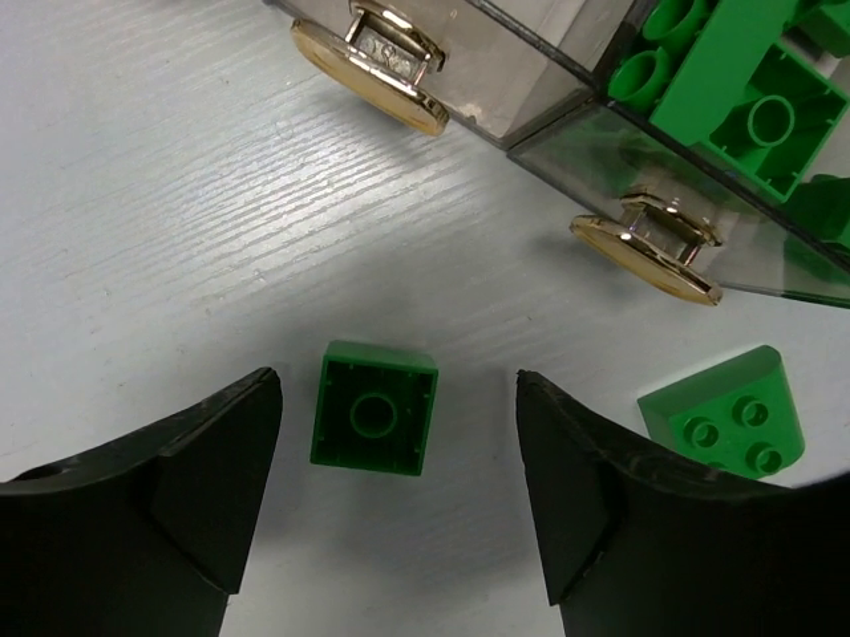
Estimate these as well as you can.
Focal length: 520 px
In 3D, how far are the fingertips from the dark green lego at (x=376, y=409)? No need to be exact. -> about 10 millimeters
